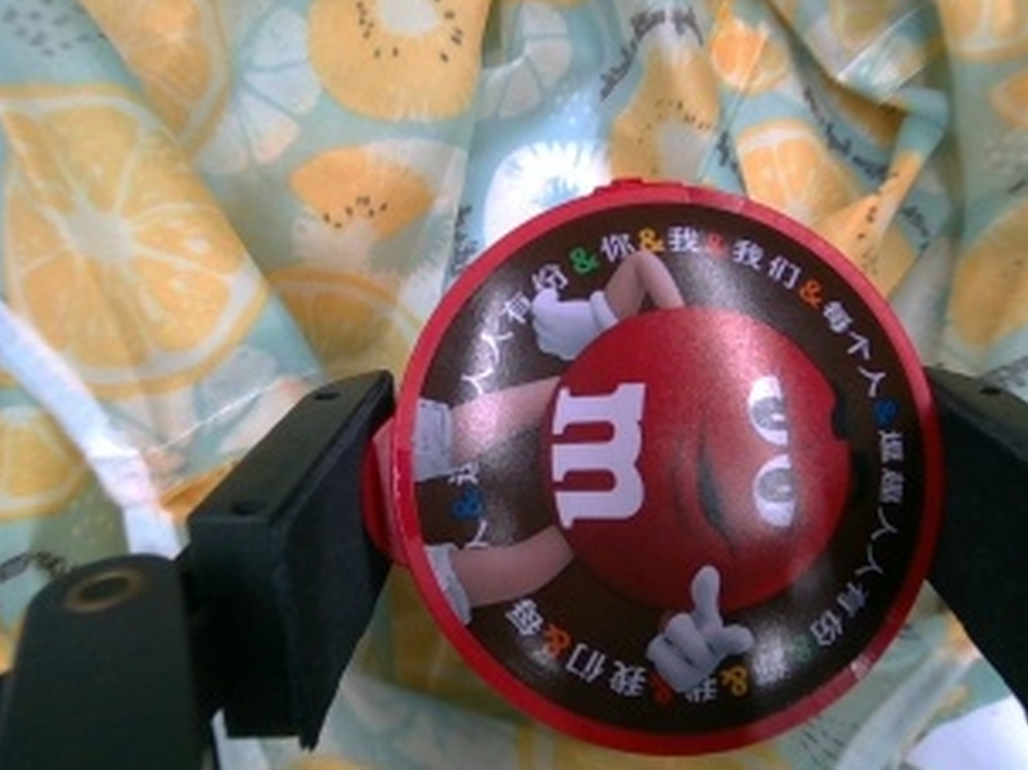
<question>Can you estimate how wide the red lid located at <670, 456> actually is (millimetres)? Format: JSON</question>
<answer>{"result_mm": 63}</answer>
